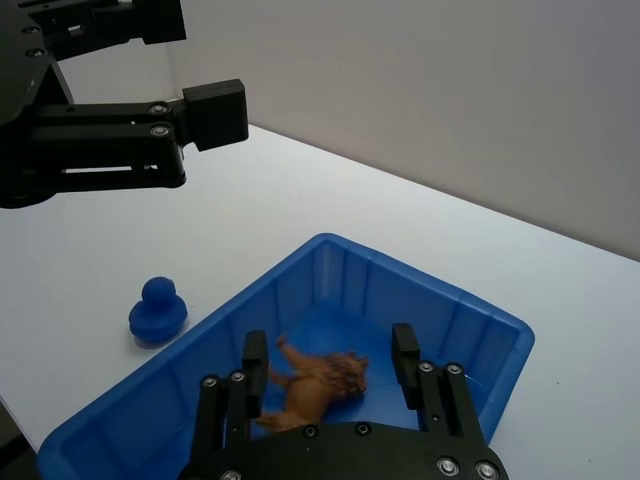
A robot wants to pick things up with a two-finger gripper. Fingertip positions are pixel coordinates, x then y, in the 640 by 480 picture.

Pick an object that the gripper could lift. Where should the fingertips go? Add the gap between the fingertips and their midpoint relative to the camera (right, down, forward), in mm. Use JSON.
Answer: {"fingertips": [[118, 340], [195, 293]], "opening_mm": 73, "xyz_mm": [-138, 66, 342]}

